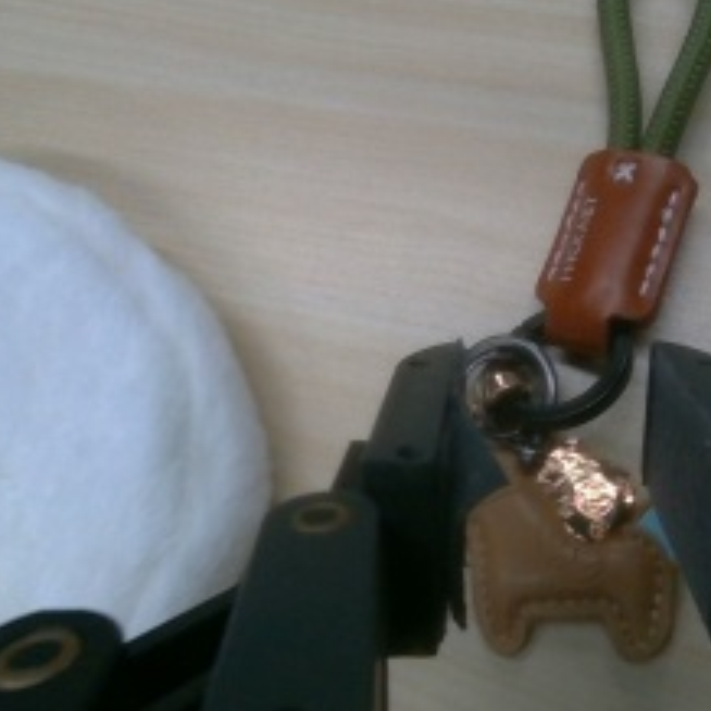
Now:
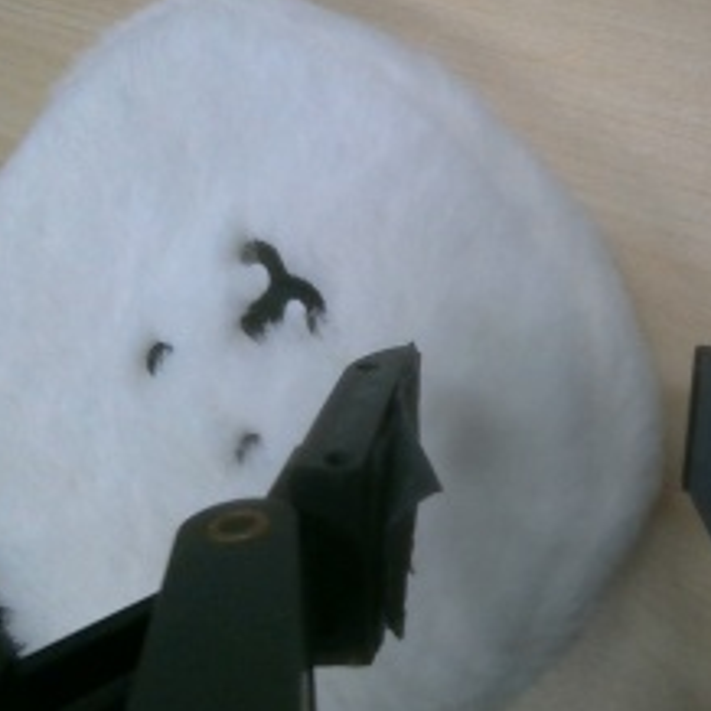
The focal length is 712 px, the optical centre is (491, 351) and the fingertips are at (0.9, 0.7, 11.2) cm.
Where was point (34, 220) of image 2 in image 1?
out of view
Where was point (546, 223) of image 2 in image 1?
[155, 302]
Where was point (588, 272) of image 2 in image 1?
[189, 337]
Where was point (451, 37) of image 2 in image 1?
[133, 176]
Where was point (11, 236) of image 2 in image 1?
out of view
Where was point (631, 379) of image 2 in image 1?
[224, 421]
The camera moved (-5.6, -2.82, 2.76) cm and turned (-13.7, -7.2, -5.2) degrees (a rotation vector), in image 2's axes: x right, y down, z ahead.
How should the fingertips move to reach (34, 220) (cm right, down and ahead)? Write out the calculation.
Same point in image 1: out of view, so can't triangulate
Estimated depth ≈ 15.9 cm
Right of the camera = (x - centre x) · depth / focal length = (34 - 491) · 15.9 / 712 = -10.2 cm
Down from the camera = (y - centre y) · depth / focal length = (220 - 351) · 15.9 / 712 = -2.9 cm
Offset = (right, down, depth) - fingertips = (-10.2, -2.9, 15.9) - (0.9, 0.7, 11.2) = (-11.1, -3.6, 4.7) cm
Is that point where the fingertips would close? no
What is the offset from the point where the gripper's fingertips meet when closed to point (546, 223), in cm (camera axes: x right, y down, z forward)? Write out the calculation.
Same point in image 1: (155, 302)
Lens distortion: small
With the camera's turn undone = (155, 302) rotated by (13.7, 7.2, 5.2) degrees = (259, 105)
Parallax in x = 259 - 546 = -287 px
Pixels from centre = 259 - 491 = -232 px
Depth = (focal length · move right - pixels from centre · move ahead) / parallax = (712 · (-5.6) - (-232) · 2.76) / (-287) = (-3987.2 - (-640.32)) / (-287) = -3346.88 / (-287) = 11.7 cm
Right of the camera = (x - centre x) · depth / focal length = (546 - 491) · 11.7 / 712 = 0.9 cm
Down from the camera = (y - centre y) · depth / focal length = (223 - 351) · 11.7 / 712 = -2.1 cm
Offset = (right, down, depth) - fingertips = (0.9, -2.1, 11.7) - (0.9, 0.7, 11.2) = (0.0, -2.8, 0.5) cm
Is that point where the fingertips would close? no
